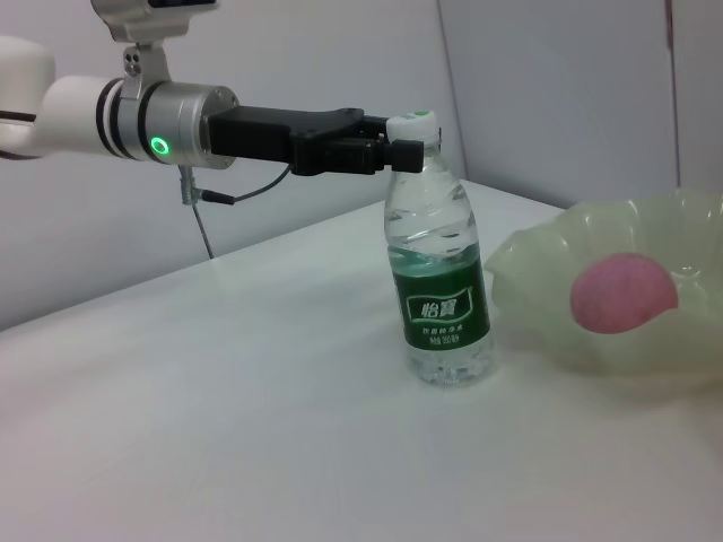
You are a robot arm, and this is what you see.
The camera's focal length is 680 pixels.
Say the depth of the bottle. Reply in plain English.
In this image, the depth of the bottle is roughly 426mm.
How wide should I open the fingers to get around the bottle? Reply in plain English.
Measured across, the bottle comes to 58mm.
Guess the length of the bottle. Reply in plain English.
Tip to tip, the bottle measures about 181mm.
